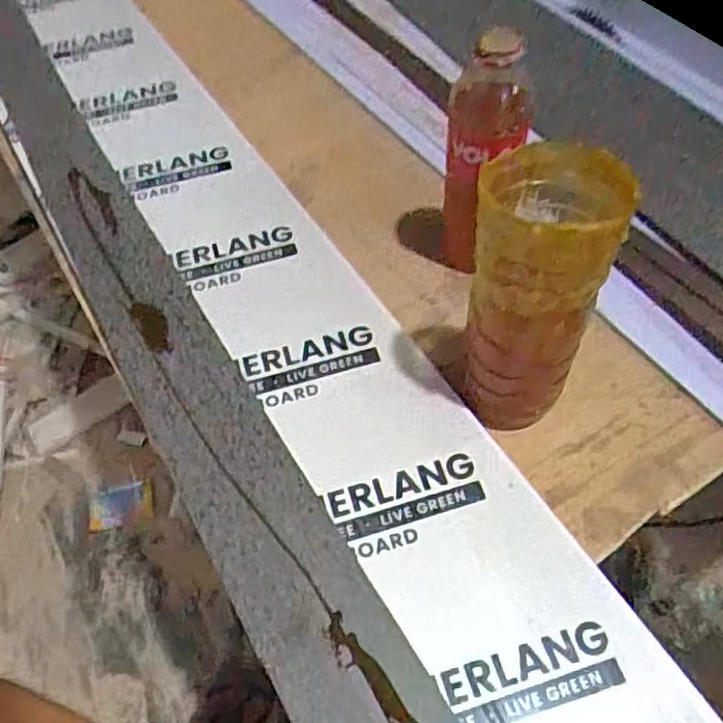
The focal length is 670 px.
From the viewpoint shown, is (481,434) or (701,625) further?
(701,625)

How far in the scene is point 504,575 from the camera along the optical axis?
0.470m

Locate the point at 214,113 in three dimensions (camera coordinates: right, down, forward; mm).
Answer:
(-162, -273, 734)

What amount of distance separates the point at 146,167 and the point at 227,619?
85.4 centimetres

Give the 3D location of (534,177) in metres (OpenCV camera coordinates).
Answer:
(0.113, -0.119, 0.434)

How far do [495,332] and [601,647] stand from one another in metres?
0.220

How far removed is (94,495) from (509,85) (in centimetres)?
120.5

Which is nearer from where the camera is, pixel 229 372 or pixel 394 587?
pixel 394 587

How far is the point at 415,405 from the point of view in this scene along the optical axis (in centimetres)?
54.6

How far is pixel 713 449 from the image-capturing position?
0.535 m

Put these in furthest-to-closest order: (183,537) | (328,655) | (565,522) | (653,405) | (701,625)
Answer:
(183,537), (701,625), (653,405), (565,522), (328,655)

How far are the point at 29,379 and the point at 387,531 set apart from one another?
127.3 centimetres

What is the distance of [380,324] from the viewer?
591 mm

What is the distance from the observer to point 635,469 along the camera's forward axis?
1.730 ft

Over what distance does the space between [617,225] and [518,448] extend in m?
0.223

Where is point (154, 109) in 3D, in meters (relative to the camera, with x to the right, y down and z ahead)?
(-0.232, -0.283, 0.750)

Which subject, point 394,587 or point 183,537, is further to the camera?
point 183,537

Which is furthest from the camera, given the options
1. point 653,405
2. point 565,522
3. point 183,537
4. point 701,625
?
point 183,537

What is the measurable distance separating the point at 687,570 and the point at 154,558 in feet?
3.286

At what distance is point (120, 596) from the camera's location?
4.175 ft

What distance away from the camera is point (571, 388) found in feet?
1.874

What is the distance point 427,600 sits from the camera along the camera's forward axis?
1.517ft

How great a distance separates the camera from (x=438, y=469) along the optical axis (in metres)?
0.514
